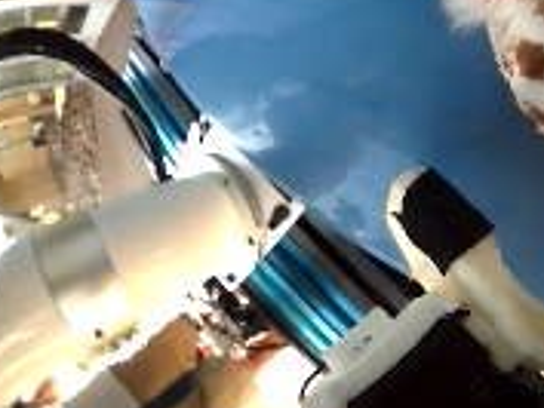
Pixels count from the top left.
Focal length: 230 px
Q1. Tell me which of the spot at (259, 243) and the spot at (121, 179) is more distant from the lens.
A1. It would be the spot at (121, 179).

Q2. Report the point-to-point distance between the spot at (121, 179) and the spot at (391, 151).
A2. I'd say 3294 mm.

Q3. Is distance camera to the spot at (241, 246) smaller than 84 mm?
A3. no

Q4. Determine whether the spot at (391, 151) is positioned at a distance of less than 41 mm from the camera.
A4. no

